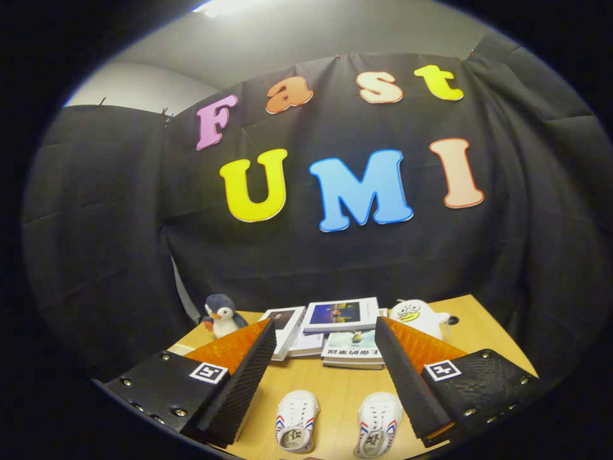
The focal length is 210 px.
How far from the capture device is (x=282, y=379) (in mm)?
440

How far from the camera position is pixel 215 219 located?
964mm

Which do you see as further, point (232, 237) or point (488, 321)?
point (232, 237)

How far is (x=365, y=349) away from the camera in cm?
44.8

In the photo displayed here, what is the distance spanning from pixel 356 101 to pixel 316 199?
1.555 ft

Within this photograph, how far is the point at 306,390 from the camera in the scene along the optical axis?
1.257 ft

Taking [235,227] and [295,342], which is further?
[235,227]

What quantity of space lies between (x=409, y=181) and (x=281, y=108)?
0.634 metres

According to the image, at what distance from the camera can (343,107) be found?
66.7cm

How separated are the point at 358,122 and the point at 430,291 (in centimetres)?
80.0

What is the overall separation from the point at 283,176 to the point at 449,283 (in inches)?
32.67

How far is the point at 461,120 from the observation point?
50.0 cm

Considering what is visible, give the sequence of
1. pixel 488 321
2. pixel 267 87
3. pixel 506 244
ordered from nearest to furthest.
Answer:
pixel 488 321 → pixel 506 244 → pixel 267 87

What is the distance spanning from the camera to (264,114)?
79.4 cm

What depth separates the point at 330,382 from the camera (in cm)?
40.5

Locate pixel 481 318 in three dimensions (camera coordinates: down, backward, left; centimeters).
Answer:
(34.9, -47.0, -59.5)

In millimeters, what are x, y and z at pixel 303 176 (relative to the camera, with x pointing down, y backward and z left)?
(-237, -779, 14)
